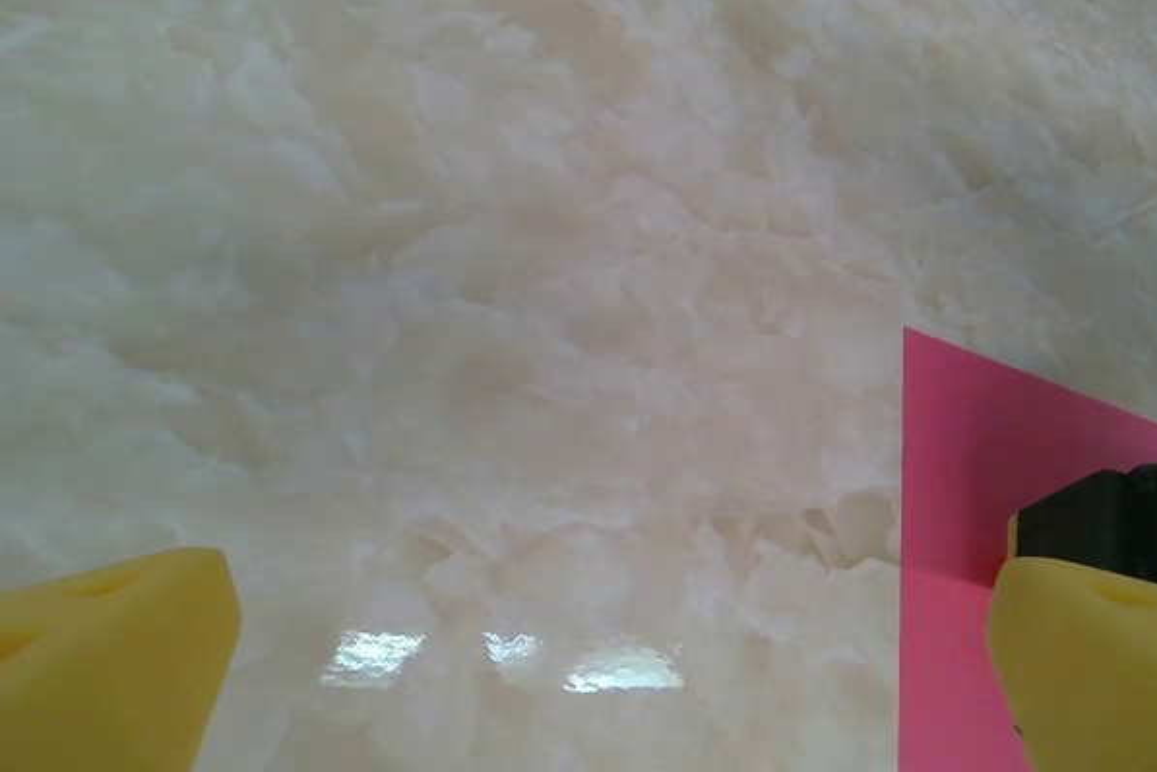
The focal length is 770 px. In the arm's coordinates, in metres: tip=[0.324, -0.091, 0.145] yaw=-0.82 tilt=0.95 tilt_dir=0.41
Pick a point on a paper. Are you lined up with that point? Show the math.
Paper: pixel (997, 437)
Where the gripper would land if it went straight down: (403, 620)
Gap right in the image ~ 0.229 m
Gap up in the image ~ 0.072 m
Image right, in the arm's axes = (cos(yaw), sin(yaw)) = (cos(-0.82), sin(-0.82)) = (0.682, -0.731)
Image up, in the arm's axes = (-sin(yaw), cos(yaw)) = (0.731, 0.682)
Move = gap right * image right + gap up * image up = 0.229 * (0.682, -0.731) + 0.072 * (0.731, 0.682) = (0.209, -0.118) m
Target = tip + move = (0.324, -0.091) + (0.209, -0.118) = (0.533, -0.209) m
Length of the move = sqrt(0.209**2 + (-0.118)**2) = 0.240 m
Lined up (within 0.02 m)? 0.240 >= 0.02, so no
